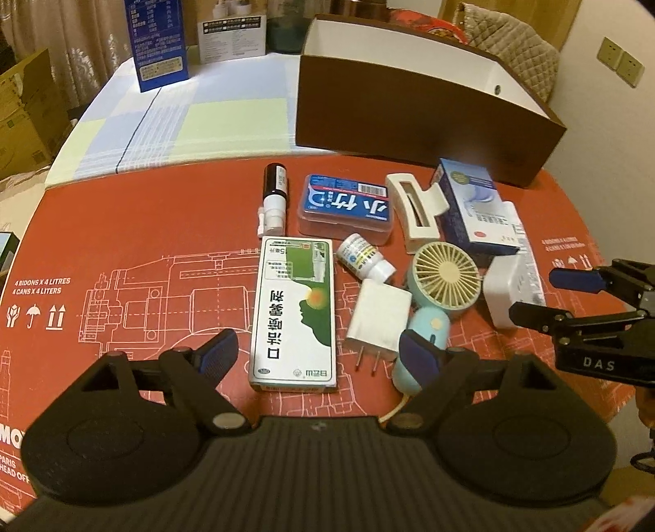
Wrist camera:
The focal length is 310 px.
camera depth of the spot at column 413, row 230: 26.3 centimetres
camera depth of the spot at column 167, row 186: 29.9 centimetres
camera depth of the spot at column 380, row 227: 26.3 centimetres
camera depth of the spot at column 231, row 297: 23.9 centimetres
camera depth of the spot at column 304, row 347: 19.2 centimetres
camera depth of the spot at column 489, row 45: 55.4 centimetres
